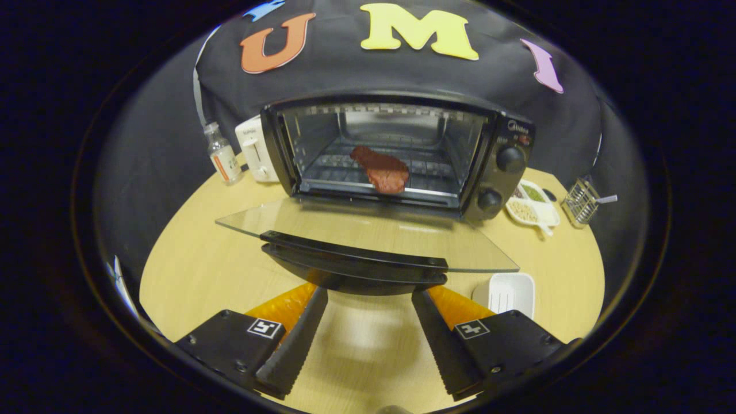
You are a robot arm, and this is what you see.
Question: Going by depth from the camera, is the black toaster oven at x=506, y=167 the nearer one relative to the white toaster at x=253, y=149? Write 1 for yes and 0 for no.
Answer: 1

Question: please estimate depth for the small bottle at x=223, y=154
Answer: 33.1 cm

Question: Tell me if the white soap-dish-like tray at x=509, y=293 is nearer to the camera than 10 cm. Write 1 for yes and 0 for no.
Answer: 0

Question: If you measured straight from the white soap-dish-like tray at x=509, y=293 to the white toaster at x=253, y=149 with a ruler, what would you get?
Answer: 52.0 cm

